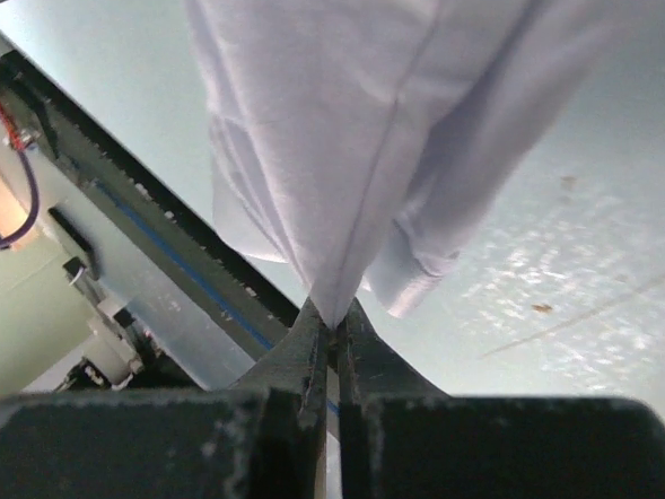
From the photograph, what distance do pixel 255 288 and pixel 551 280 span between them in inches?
8.15

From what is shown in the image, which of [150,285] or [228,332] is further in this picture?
[150,285]

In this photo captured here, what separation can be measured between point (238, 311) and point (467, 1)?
294 mm

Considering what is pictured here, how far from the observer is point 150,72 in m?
0.214

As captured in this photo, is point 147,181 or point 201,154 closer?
point 201,154

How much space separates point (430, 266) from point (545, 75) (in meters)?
0.076

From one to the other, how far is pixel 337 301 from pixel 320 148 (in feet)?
0.130

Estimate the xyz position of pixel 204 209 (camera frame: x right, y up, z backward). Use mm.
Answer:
(-73, 23, -280)

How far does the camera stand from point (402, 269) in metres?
0.166

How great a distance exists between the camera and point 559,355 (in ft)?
0.506

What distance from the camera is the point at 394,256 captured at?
0.536 ft

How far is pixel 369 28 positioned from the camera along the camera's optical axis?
10.9cm

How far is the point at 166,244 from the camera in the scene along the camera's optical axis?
14.71 inches

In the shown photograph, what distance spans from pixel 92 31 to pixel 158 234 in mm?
169

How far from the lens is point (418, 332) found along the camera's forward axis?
0.674 ft

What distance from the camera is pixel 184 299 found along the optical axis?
0.444 metres

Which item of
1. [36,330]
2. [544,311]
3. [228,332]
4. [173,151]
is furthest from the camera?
[36,330]

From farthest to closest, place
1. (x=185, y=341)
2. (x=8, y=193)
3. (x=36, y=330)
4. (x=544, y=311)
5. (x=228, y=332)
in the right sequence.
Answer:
(x=36, y=330)
(x=8, y=193)
(x=185, y=341)
(x=228, y=332)
(x=544, y=311)

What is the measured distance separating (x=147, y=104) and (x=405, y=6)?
174mm

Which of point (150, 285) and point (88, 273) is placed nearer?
point (150, 285)

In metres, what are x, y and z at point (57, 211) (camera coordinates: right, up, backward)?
(-0.348, 0.048, -0.613)

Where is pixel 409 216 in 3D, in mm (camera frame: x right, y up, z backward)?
(23, 10, -147)

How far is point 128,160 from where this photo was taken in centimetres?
32.1
